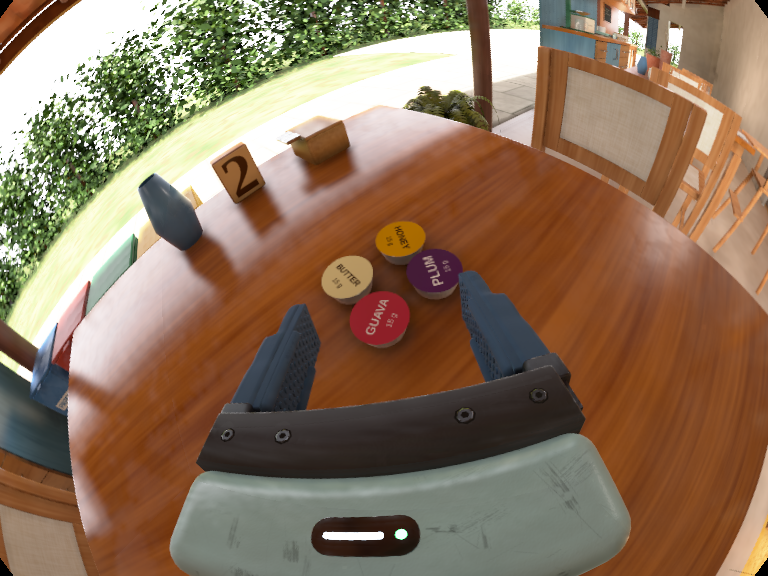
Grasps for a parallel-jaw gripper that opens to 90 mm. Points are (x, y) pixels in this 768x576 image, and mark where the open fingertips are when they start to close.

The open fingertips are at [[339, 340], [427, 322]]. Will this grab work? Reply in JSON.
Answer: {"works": true}

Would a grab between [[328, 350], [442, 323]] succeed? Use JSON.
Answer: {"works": true}

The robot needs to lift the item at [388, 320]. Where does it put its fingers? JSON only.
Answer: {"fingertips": [[332, 339], [434, 313]]}

